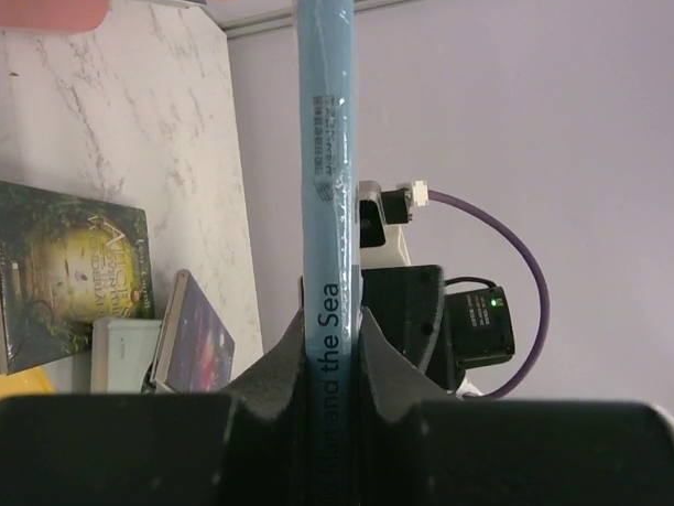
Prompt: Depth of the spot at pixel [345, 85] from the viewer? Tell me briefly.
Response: In this image, the depth of the spot at pixel [345, 85] is roughly 9.6cm.

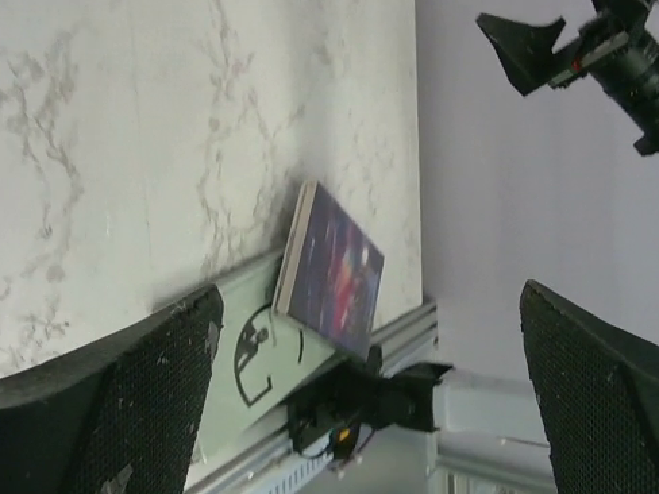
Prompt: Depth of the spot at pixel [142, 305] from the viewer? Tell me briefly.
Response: In this image, the depth of the spot at pixel [142, 305] is roughly 45.5cm.

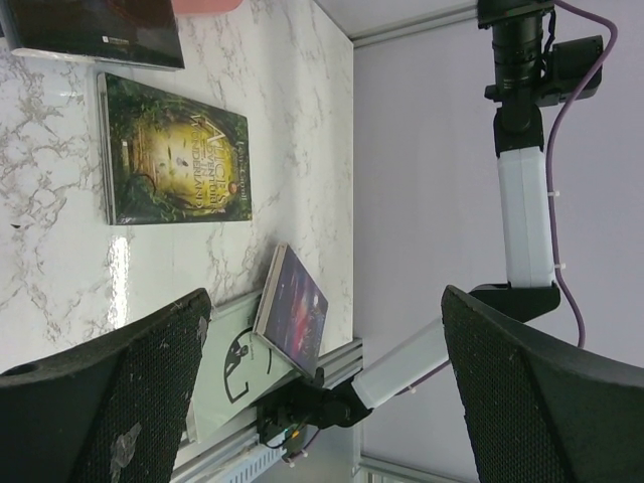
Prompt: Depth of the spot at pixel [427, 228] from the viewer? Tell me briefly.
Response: In this image, the depth of the spot at pixel [427, 228] is roughly 88.8cm.

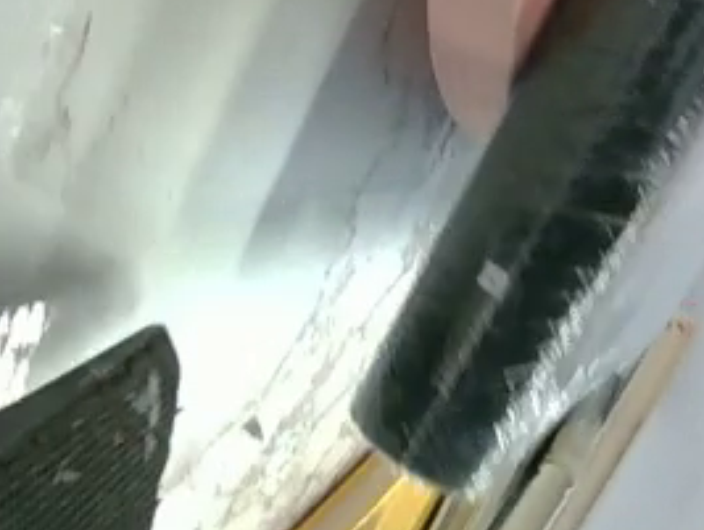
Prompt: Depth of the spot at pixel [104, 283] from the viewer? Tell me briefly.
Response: In this image, the depth of the spot at pixel [104, 283] is roughly 15.0cm.

